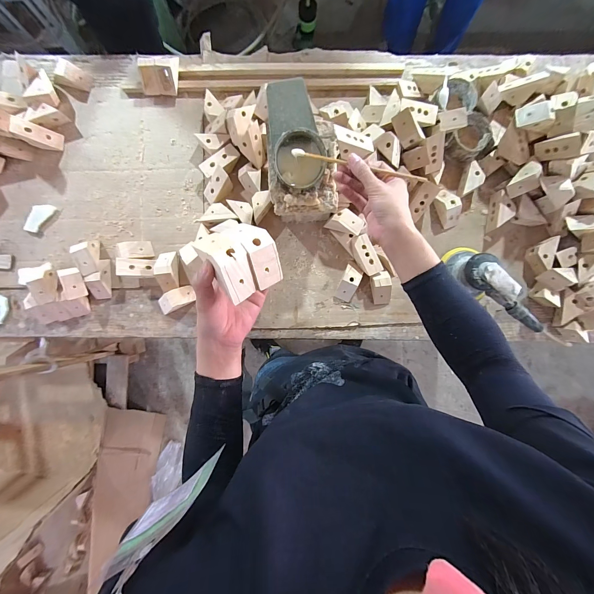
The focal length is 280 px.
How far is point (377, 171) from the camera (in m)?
0.39
